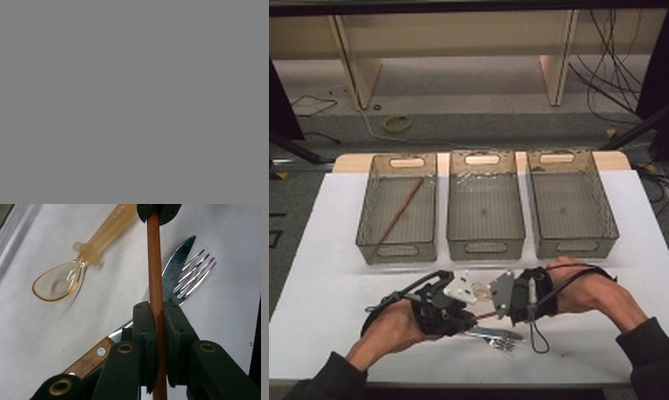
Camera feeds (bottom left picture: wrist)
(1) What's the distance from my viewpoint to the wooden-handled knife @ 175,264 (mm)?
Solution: 160mm
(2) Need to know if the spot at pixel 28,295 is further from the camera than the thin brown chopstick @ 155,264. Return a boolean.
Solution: true
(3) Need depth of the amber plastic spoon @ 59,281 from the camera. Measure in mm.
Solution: 169mm
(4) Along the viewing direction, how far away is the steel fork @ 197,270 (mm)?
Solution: 170mm
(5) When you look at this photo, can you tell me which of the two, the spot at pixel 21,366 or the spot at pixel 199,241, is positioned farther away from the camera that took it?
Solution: the spot at pixel 199,241
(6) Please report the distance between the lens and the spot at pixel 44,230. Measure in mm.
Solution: 184mm
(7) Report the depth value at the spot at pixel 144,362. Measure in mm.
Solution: 74mm
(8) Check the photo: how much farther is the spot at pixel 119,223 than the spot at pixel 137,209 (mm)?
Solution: 70mm
